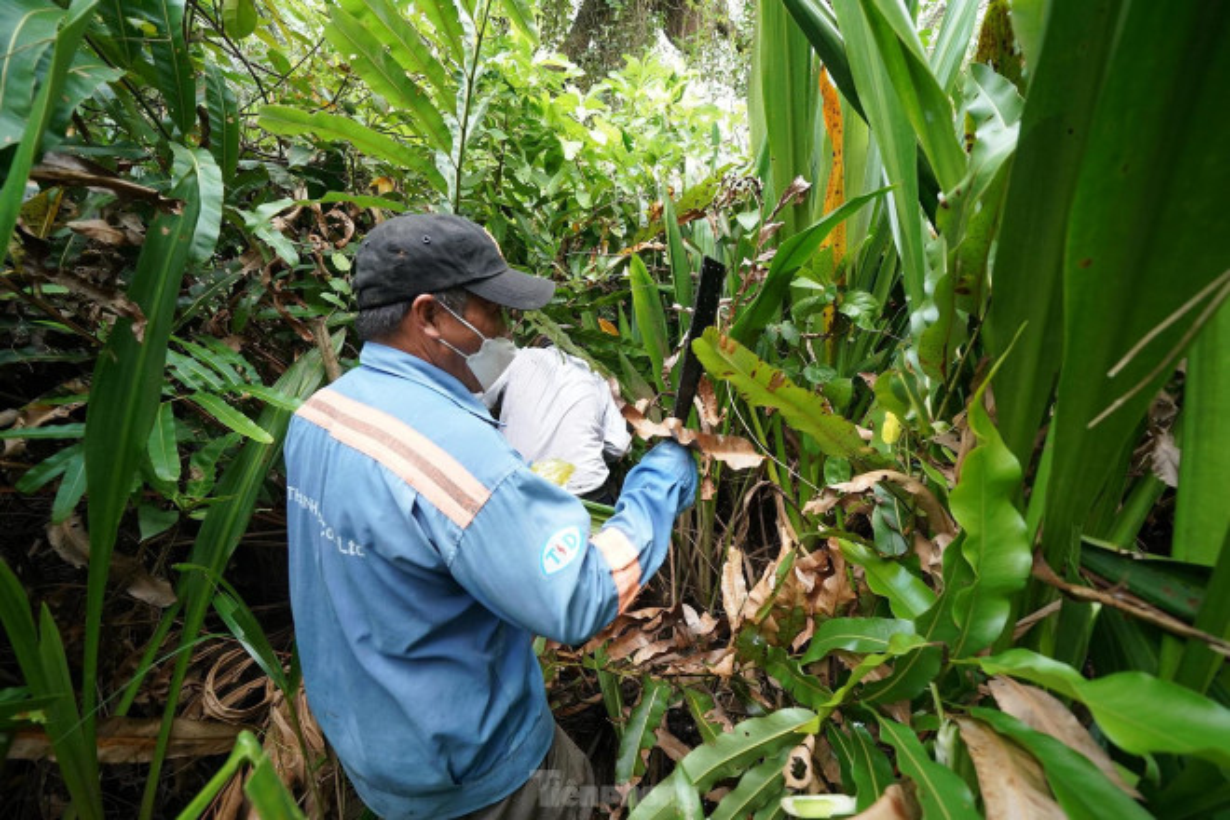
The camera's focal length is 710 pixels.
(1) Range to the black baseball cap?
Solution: About 977 mm.
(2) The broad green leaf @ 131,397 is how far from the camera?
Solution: I'd say 862 mm.
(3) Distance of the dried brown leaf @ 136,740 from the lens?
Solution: The camera is 982 mm from the dried brown leaf @ 136,740.
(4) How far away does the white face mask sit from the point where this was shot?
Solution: Roughly 1056 mm.
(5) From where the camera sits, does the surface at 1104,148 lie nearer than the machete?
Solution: Yes.
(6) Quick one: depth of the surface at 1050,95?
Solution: It's about 444 mm away.
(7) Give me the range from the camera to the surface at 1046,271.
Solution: I'd say 498 mm.
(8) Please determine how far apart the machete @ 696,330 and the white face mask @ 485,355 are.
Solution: Looks like 346 mm.
